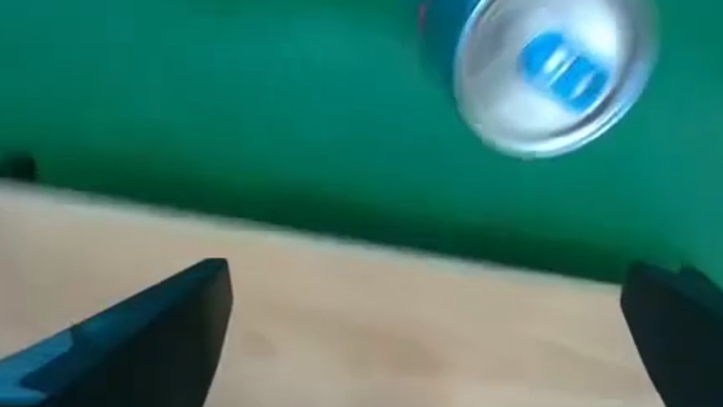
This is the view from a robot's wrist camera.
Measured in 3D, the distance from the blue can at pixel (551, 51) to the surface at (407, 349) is 199 mm.
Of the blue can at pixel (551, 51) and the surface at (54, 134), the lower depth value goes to the blue can at pixel (551, 51).
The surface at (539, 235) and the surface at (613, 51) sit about 195 mm from each other.
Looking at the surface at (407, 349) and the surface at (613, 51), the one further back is the surface at (407, 349).
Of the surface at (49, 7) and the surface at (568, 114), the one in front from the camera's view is the surface at (568, 114).
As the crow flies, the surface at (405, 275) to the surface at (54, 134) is 192 mm.
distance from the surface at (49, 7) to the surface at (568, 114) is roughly 235 mm
